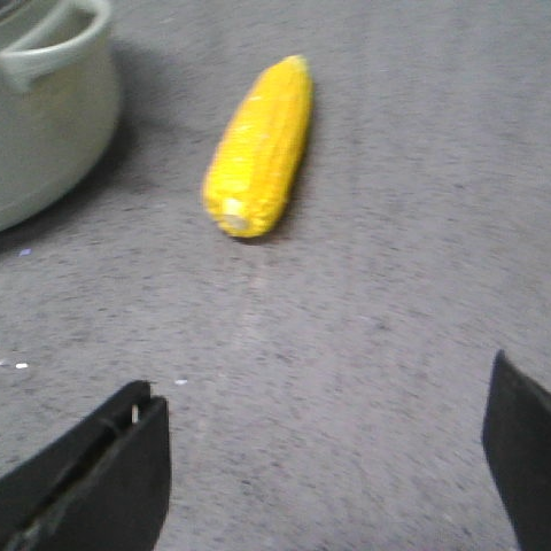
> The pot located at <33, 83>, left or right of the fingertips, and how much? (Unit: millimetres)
Roughly 154 mm left for the pot located at <33, 83>.
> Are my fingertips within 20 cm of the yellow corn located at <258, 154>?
no
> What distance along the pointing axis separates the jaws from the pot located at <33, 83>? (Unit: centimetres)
About 22.1 cm along the axis.
